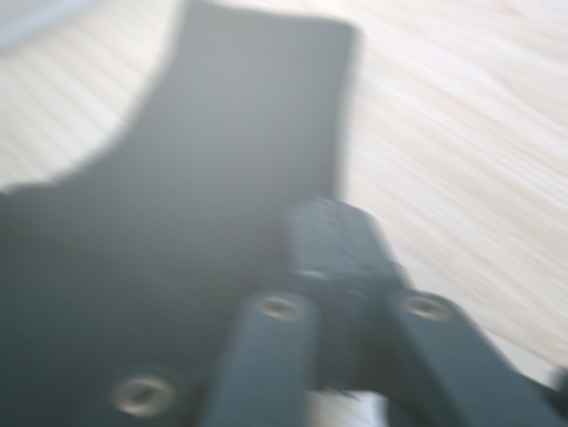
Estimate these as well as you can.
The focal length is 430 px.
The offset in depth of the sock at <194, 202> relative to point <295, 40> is -1.8 inches.
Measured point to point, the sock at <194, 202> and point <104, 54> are 4.1 inches apart.
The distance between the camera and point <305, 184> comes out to 5.3 inches.
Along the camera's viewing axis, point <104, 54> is 7.5 inches out.
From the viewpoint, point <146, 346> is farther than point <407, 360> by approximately 1.4 inches.
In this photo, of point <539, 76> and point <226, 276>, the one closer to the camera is point <226, 276>.
